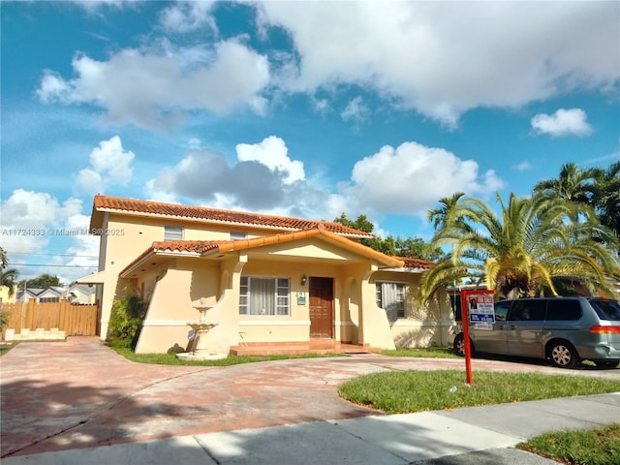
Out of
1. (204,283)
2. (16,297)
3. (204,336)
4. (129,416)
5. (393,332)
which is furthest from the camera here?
(16,297)

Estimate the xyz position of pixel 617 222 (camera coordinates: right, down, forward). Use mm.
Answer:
(14540, -481, 21953)

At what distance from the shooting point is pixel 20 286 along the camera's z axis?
6900 centimetres

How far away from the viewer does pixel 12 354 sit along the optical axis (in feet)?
45.4

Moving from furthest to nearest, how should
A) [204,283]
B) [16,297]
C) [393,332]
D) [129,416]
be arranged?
[16,297], [393,332], [204,283], [129,416]

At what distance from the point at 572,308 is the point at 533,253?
12.4 ft

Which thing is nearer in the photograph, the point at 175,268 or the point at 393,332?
the point at 175,268

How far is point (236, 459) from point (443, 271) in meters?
12.8

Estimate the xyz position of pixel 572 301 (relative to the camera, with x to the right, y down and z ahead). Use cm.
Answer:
(660, 174, 1170)

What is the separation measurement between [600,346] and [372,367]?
17.6ft

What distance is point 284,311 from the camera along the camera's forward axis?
1591 cm

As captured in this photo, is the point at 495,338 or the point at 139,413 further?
the point at 495,338

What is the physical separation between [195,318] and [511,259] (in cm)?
1020

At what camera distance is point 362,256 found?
613 inches

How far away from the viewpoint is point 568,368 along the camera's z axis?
38.0ft

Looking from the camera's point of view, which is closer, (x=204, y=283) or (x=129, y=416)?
(x=129, y=416)

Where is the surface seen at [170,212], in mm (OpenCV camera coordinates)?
(-6118, -874, 20438)

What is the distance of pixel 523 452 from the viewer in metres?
4.81

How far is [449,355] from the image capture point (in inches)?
572

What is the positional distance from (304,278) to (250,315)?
90.4 inches

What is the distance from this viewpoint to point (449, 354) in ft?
48.7

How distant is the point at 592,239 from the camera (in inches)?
627

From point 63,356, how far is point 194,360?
14.2 ft
